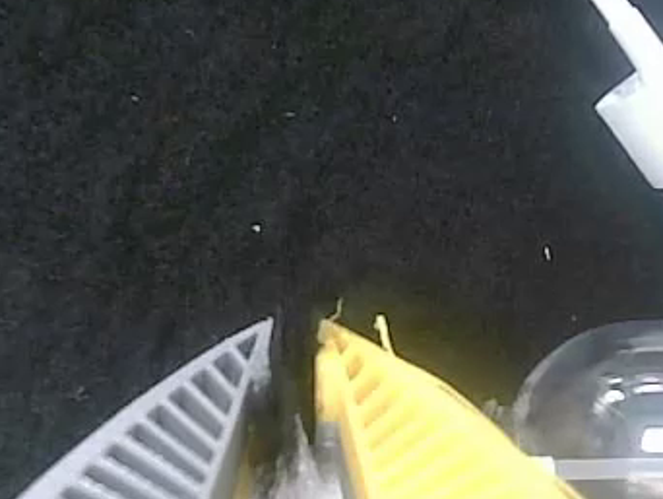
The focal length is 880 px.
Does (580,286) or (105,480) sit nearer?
(105,480)

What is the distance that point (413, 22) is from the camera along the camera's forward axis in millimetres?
153

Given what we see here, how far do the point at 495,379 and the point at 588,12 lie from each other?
0.221 feet

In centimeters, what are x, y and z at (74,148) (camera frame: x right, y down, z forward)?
(-4.2, -1.6, 14.5)

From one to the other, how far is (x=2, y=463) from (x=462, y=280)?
0.078 m

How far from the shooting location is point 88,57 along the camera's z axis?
14.7 cm

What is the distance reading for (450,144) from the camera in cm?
15.1

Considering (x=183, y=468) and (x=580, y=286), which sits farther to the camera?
(x=580, y=286)

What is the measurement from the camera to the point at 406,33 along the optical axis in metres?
0.152

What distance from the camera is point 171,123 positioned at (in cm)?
14.7

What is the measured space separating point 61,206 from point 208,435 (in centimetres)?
5.5

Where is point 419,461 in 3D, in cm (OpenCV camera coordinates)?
(1.0, 2.5, 10.4)

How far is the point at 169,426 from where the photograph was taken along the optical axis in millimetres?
109

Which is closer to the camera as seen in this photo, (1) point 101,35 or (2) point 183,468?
(2) point 183,468

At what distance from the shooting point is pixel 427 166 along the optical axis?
15.0 centimetres

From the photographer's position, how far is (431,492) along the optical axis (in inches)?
3.89

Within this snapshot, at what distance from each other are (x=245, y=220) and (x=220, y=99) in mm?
21
